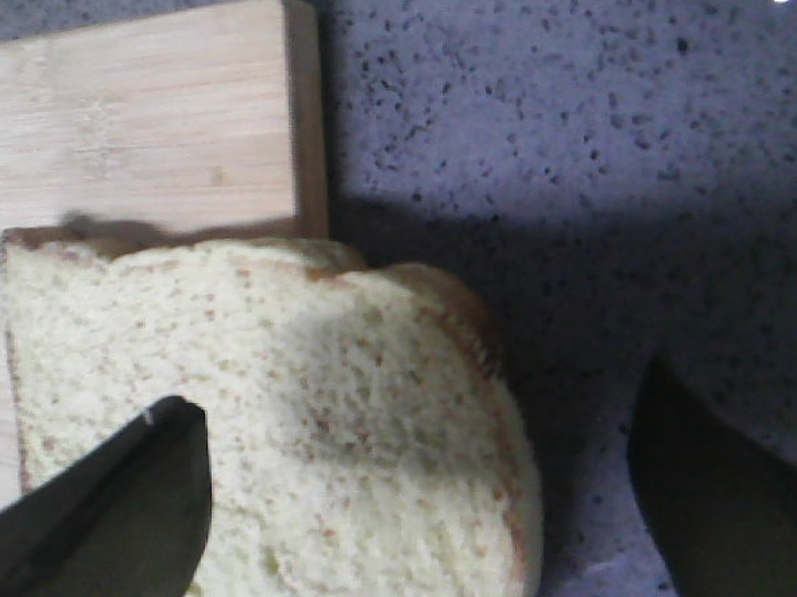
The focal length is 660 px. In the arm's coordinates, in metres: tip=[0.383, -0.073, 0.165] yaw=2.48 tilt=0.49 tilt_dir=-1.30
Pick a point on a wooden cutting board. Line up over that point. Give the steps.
Wooden cutting board: at (161, 128)
Spot straight below the gripper: (462, 403)
Gap right in the picture ≈ -0.088 m
Gap up in the picture ≈ 0.064 m
Picture right, in the arm's axes = (cos(yaw), sin(yaw)) = (cos(2.48), sin(2.48)) = (-0.789, 0.614)
Picture up, in the arm's axes = (-sin(yaw), cos(yaw)) = (-0.614, -0.789)
Move = gap right * picture right + gap up * picture up = -0.088 * (-0.789, 0.614) + 0.064 * (-0.614, -0.789) = (0.030, -0.105) m
Goal = tip + move = (0.383, -0.073) + (0.030, -0.105) = (0.413, -0.178) m
Distance to move = sqrt(0.030^2 + (-0.105)^2) = 0.109 m
Already lined up (within 0.02 m)? 0.109 >= 0.02, so no
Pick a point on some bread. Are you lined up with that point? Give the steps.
Bread: at (374, 472)
Spot straight below the gripper: (462, 403)
Gap right in the picture ≈ -0.021 m
Gap up in the picture ≈ -0.018 m
Picture right, in the arm's axes = (cos(yaw), sin(yaw)) = (cos(2.48), sin(2.48)) = (-0.789, 0.614)
Picture up, in the arm's axes = (-sin(yaw), cos(yaw)) = (-0.614, -0.789)
Move = gap right * picture right + gap up * picture up = -0.021 * (-0.789, 0.614) + (-0.018) * (-0.614, -0.789) = (0.028, 0.001) m
Goal = tip + move = (0.383, -0.073) + (0.028, 0.001) = (0.411, -0.072) m
Distance to move = sqrt(0.028^2 + 0.001^2) = 0.028 m
Lined up (within 0.02 m)? 0.028 >= 0.02, so no
